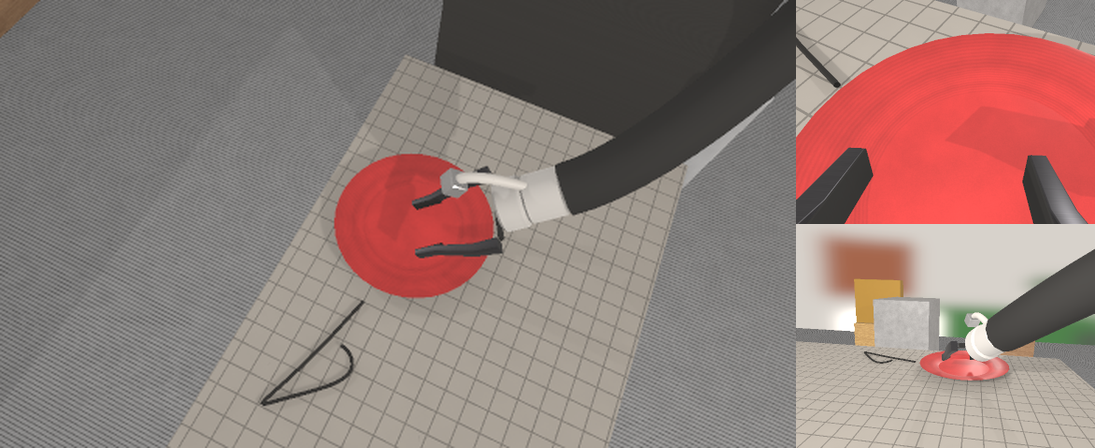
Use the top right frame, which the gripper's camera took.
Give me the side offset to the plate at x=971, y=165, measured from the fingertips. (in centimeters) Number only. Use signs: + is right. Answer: 1.1
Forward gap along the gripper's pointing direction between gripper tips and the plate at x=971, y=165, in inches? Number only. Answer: 0.9
